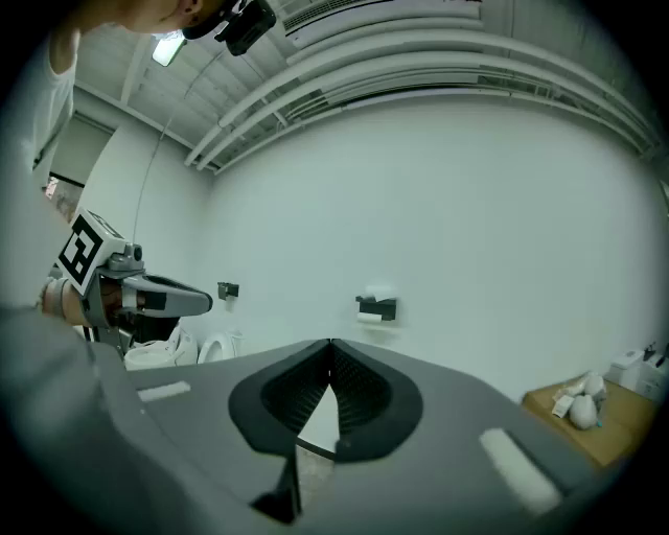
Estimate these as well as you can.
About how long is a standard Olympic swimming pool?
50 metres
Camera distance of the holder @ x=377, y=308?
64.0 centimeters.
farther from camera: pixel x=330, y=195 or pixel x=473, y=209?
Pixel x=330, y=195.
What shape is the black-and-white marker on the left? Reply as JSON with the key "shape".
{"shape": "square"}
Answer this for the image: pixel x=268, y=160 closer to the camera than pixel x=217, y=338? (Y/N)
N.
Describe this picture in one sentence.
A wide-angle view from a gripper shows a white-walled room with pipes along the ceiling, a person at the left with a second gripper device, and a small wooden surface holding white items at the right.
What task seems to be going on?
Using hand-held grippers, possibly in a bathroom
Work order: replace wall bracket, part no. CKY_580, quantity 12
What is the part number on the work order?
CKY_580
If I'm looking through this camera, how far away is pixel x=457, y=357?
50.0 centimeters.
